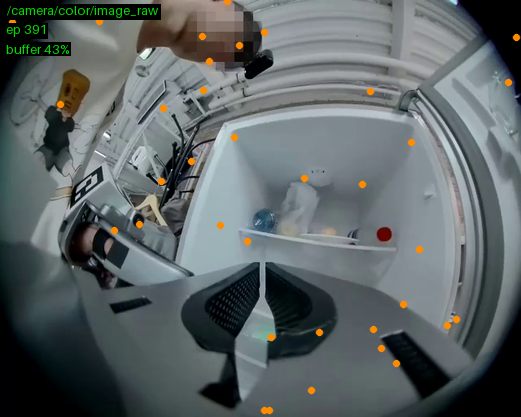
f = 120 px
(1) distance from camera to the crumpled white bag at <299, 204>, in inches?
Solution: 15.5
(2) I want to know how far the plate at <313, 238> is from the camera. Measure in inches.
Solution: 11.0
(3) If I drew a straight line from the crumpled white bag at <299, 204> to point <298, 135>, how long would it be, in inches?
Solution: 8.5
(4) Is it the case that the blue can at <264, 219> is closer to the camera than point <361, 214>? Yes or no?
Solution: yes
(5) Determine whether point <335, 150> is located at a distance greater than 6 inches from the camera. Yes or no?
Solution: yes
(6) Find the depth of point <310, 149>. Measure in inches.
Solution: 10.9
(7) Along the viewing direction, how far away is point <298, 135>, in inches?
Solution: 9.8
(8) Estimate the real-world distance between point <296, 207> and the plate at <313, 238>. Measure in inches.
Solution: 5.7
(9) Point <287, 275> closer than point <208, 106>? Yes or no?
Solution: yes
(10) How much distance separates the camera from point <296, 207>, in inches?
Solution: 15.8
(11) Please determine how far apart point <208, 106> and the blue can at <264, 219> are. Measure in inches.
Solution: 69.5
